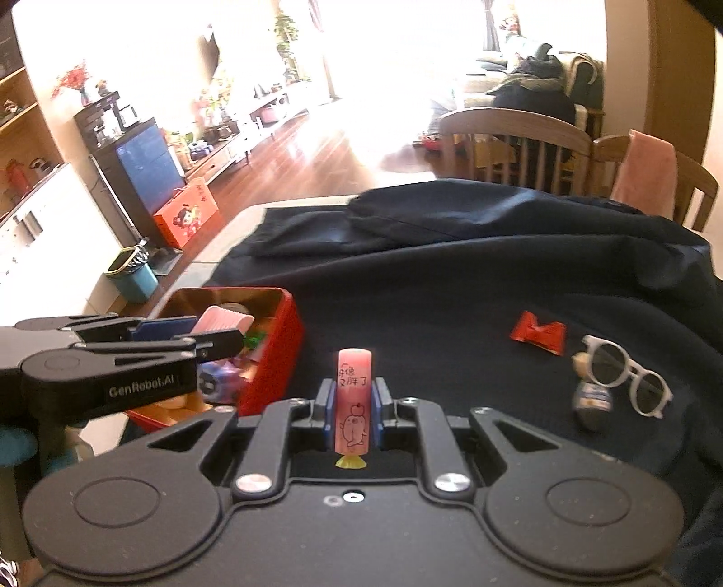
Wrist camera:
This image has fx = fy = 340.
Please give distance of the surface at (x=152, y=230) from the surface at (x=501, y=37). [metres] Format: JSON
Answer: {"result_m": 4.38}
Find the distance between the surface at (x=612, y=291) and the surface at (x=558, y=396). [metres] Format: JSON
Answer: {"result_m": 0.16}
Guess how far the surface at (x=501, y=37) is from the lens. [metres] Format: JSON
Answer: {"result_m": 2.85}
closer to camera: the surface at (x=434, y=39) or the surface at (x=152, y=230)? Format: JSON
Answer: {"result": "surface at (x=152, y=230)"}
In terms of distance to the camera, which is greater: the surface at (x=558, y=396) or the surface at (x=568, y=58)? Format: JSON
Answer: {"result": "surface at (x=568, y=58)"}
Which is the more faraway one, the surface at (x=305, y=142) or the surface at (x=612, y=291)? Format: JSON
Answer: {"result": "surface at (x=305, y=142)"}
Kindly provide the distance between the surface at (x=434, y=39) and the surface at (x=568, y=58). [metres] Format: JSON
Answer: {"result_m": 2.89}
